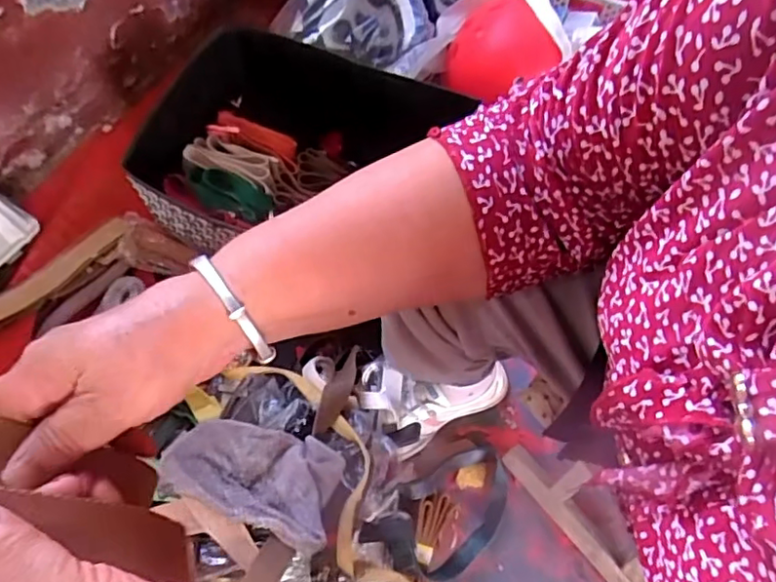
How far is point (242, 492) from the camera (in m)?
0.604
